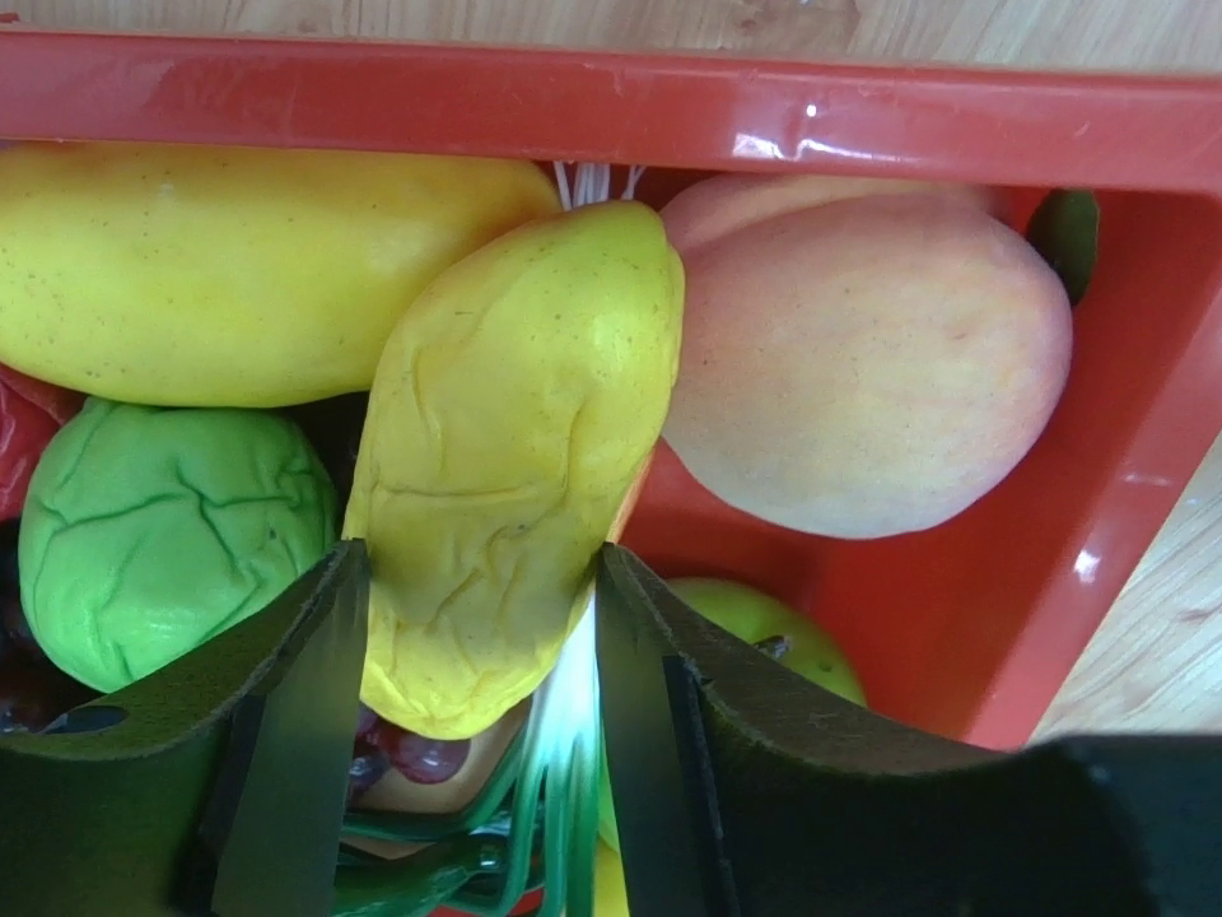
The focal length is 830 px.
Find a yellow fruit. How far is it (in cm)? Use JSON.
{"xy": [526, 373], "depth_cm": 12.0}
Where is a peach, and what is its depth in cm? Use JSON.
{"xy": [877, 320], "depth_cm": 13.0}
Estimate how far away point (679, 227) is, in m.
0.148
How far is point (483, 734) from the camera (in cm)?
21.0
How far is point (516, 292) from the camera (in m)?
0.118
